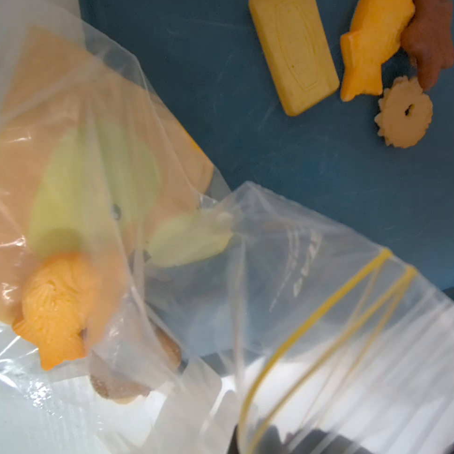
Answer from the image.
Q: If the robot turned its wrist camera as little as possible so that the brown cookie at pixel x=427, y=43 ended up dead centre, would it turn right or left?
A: right
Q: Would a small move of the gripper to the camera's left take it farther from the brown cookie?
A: yes
